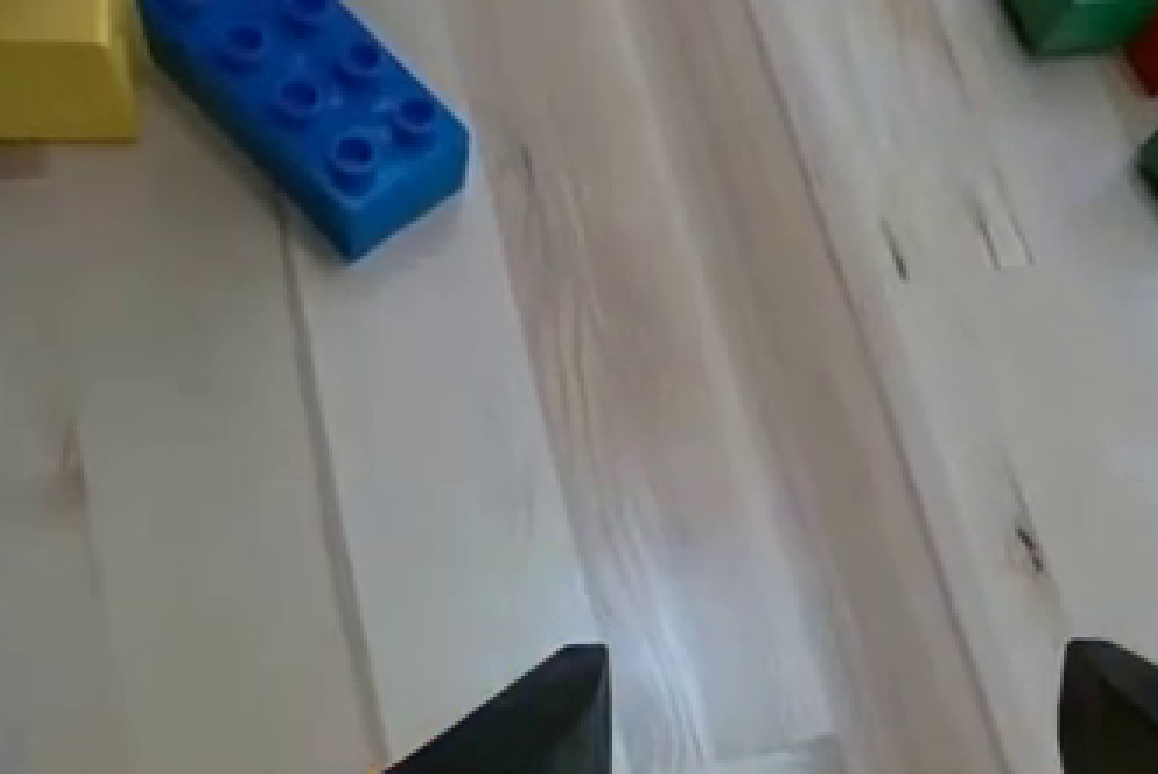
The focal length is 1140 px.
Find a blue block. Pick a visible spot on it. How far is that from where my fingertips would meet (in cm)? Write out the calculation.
Where the fingertips would meet: pixel (834, 695), depth: about 10.9 cm
Blue block: pixel (278, 61), depth: about 22.7 cm
Forward = object depth - fingertip depth = 22.7 - 10.9 = 11.8 cm
Right of the fingertips: about -10.1 cm
Down from the fingertips: about -10.8 cm
Distance = sqrt(forward^2 + right^2 + down^2) = sqrt(11.8^2 + (-10.1)^2 + (-10.8)^2) = 18.9 cm
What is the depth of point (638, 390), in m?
0.246
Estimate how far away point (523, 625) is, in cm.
22.4
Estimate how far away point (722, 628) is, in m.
0.234
